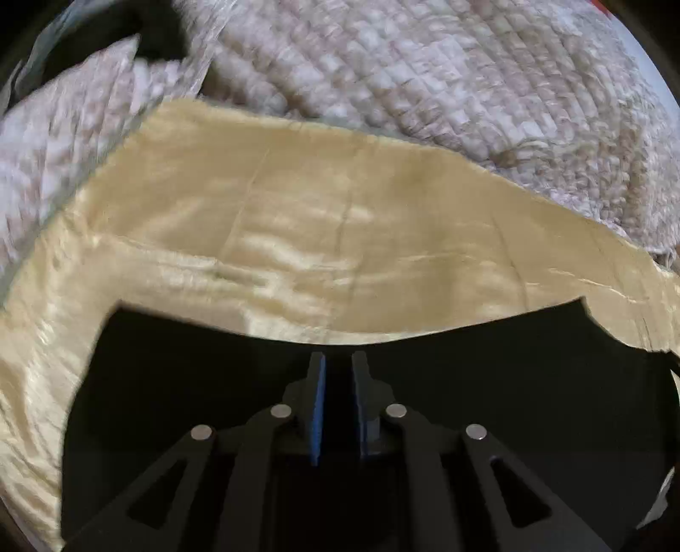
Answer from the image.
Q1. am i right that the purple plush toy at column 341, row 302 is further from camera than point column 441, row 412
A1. Not found

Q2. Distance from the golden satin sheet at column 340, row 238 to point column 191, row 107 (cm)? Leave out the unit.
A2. 26.5

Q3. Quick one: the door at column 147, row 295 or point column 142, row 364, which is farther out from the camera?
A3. Not in frame

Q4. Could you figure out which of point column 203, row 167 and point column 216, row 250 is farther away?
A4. point column 203, row 167

